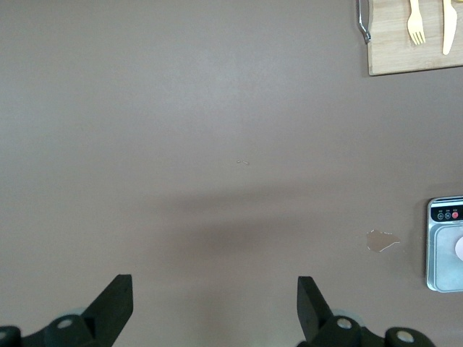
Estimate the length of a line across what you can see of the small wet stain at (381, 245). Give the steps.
Physical size ≈ 4.2 cm
Edges: (380, 252), (384, 233)
Size in pixels = √((384 - 380)² + (252 - 233)²) = 19 px
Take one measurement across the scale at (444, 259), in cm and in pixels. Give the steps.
Physical size ≈ 19.7 cm
Edges: (444, 197), (444, 292)
Size in pixels = 292 - 197 = 95 px
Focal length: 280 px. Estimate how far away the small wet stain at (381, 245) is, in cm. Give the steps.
Distance = focal length · physical size / size in pixels = 280 · 4.2 / 19 = 61.9 cm
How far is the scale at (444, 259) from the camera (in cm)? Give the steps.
Distance = focal length · physical size / size in pixels = 280 · 19.7 / 95 = 58.1 cm
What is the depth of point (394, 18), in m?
0.515
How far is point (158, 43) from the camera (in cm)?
52.8
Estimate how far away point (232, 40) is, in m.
0.527
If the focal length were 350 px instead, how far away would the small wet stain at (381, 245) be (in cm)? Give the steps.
Distance = focal length · physical size / size in pixels = 350 · 4.2 / 19 = 77.4 cm
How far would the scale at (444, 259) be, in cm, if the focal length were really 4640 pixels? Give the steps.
Distance = focal length · physical size / size in pixels = 4640 · 19.7 / 95 = 962.2 cm
